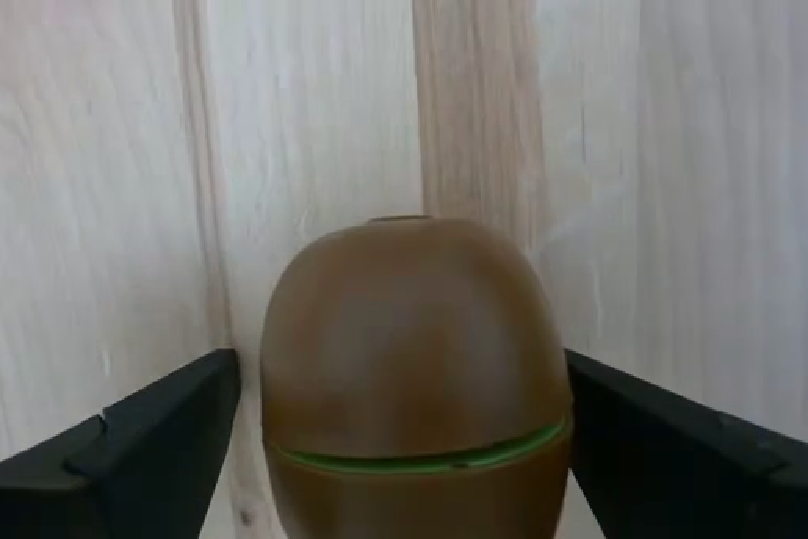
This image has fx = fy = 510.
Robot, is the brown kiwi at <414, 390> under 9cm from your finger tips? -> yes
